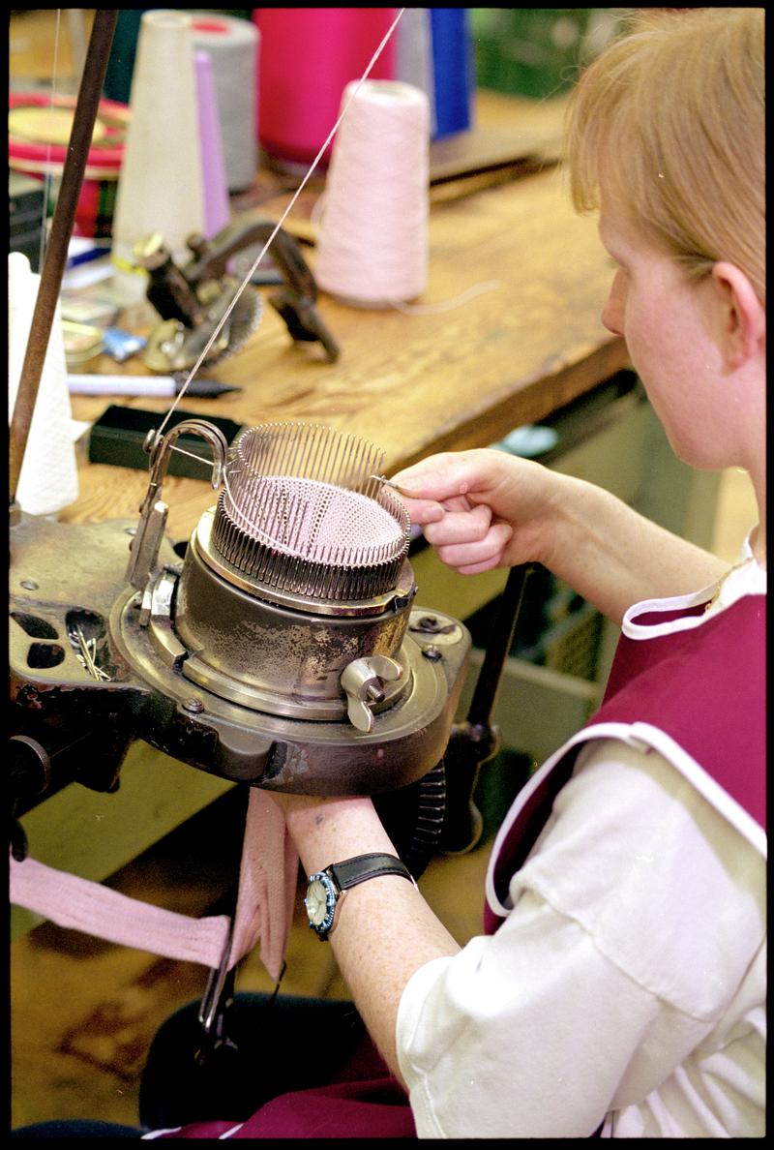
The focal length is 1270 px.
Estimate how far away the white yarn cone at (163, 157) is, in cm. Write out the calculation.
Edges: (143, 16), (143, 295)
Physical size parallel to the image plane ≈ 34.4 cm
Size in the image = 295 - 16 = 279 px
Depth = focal length × physical size / size in the image = 1270 × 34.4 / 279 = 156.6 cm
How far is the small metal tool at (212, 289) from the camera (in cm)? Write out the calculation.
Edges: (146, 349), (339, 349)
Physical size parallel to the image plane ≈ 21.6 cm
Size in the image = 339 - 146 = 193 px
Depth = focal length × physical size / size in the image = 1270 × 21.6 / 193 = 142.1 cm
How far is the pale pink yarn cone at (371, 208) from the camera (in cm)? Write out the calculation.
Edges: (388, 81), (366, 306)
Physical size parallel to the image plane ≈ 29.5 cm
Size in the image = √((388 - 366)² + (306 - 81)²) = 226 px
Depth = focal length × physical size / size in the image = 1270 × 29.5 / 226 = 165.8 cm
